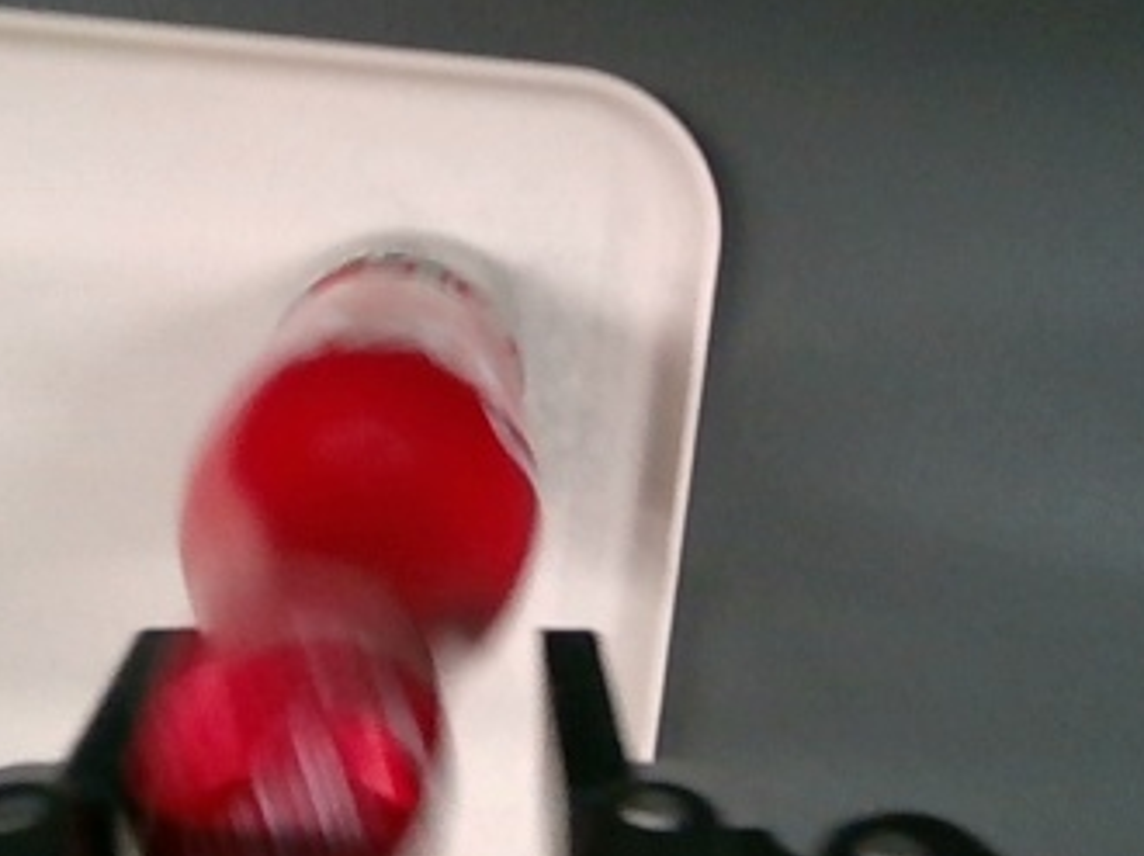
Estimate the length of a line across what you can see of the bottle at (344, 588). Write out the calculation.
Actual size ~ 4.2 cm
Endpoints: (180, 518), (467, 641)
Size in pixels = sqrt((467 - 180)**2 + (641 - 518)**2) = 312 px
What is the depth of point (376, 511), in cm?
16.5
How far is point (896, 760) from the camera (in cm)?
30.3
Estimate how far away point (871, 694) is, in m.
0.302
